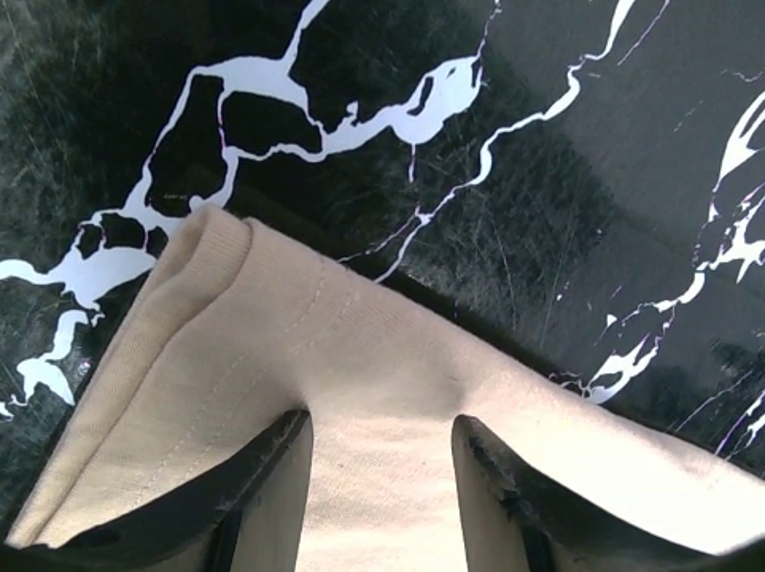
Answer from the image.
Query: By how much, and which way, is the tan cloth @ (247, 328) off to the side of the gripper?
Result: Left 2.7 centimeters.
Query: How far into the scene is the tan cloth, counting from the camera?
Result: 12.9 centimeters.
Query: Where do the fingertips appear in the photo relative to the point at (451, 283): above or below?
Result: Below.
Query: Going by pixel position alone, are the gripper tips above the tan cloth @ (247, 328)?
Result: No.
